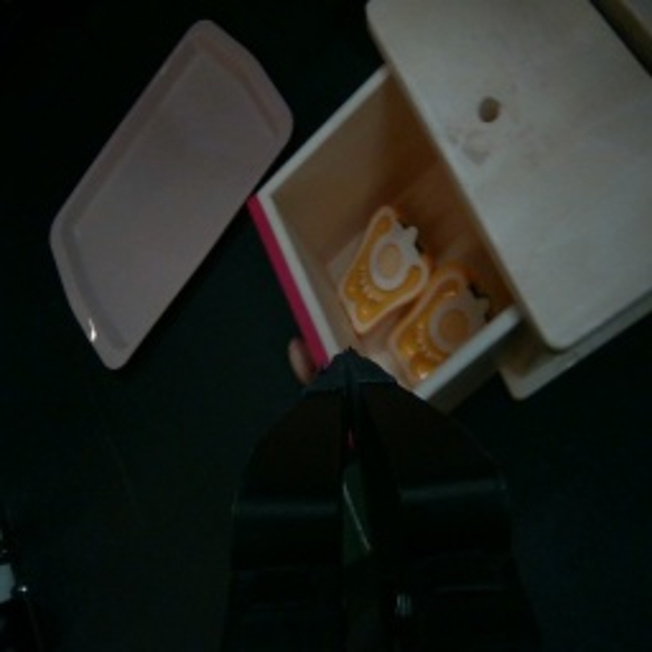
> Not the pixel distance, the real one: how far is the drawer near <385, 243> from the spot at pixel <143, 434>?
About 21.1 cm apart.
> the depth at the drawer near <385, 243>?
The drawer near <385, 243> sits about 23.3 cm away.
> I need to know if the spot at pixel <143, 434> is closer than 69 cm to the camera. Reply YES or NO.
YES.
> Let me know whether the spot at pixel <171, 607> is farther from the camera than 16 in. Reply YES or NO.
NO.
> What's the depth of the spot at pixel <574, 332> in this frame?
Close to 13.0 cm.
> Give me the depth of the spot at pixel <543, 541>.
Depth: 20.8 cm.
